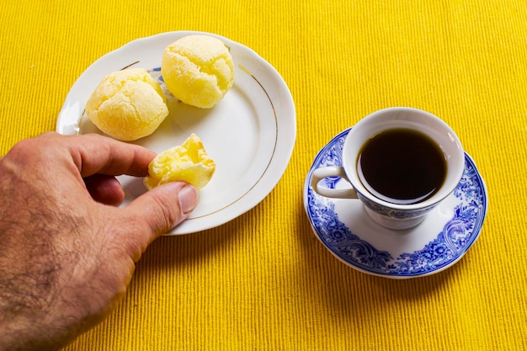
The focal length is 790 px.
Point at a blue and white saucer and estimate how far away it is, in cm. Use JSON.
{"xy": [393, 243], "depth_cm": 56.3}
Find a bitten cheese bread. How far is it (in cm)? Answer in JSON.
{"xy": [182, 165], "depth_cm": 57.0}
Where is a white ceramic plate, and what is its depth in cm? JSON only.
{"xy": [220, 127], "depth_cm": 62.9}
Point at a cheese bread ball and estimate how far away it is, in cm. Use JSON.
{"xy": [127, 104], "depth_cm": 59.2}
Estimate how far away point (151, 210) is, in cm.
53.0
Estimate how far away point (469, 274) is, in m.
0.566
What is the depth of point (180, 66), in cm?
60.8
